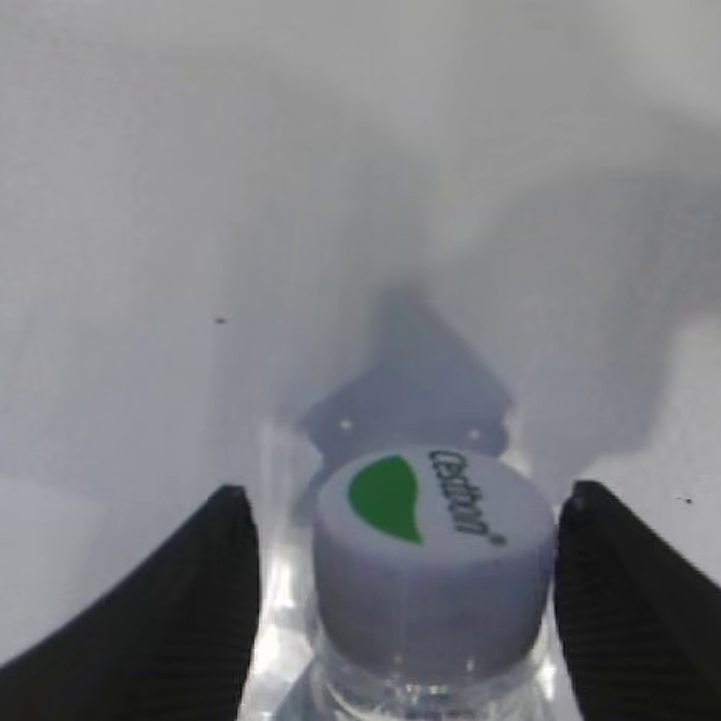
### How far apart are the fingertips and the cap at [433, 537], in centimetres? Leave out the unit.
3

